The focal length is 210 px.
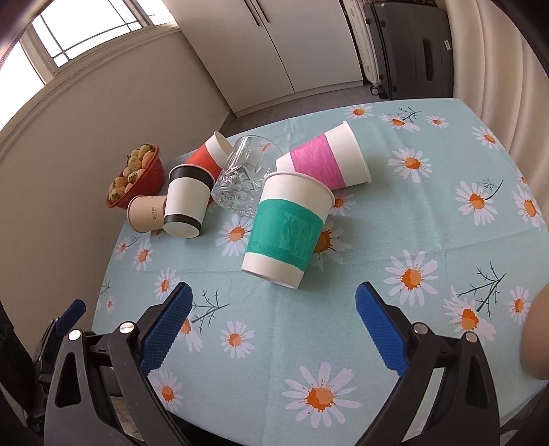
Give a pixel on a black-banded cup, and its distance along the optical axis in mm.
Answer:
(187, 202), 267 mm

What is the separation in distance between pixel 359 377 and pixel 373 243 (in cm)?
12.7

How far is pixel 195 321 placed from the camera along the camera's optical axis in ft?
0.725

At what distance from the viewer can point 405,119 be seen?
258 mm

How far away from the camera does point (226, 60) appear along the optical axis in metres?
1.074

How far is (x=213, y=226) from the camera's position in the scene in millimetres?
292

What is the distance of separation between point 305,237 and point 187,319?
0.577ft

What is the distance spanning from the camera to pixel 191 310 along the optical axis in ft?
0.757

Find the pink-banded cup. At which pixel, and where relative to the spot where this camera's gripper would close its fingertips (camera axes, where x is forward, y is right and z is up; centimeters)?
(324, 162), offset (6.8, 5.1, 10.2)

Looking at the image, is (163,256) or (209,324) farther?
(163,256)

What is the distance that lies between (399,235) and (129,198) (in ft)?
1.514

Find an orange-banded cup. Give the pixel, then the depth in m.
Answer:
[209, 153], 0.295 m

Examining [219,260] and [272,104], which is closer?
[219,260]

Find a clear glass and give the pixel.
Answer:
(245, 177)

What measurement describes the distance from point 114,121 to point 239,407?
0.973 m

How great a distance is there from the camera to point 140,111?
0.722 meters

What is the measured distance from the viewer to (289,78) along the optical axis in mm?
1179

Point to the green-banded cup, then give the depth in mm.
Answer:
(287,231), 168 mm

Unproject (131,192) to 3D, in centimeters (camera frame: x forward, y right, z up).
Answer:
(34.9, -28.0, 7.2)

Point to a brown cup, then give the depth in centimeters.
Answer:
[147, 213], 29.8 centimeters

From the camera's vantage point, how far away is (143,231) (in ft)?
1.066

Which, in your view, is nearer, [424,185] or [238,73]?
[424,185]

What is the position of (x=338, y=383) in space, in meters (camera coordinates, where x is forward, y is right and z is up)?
(0.136, 0.056, -0.131)
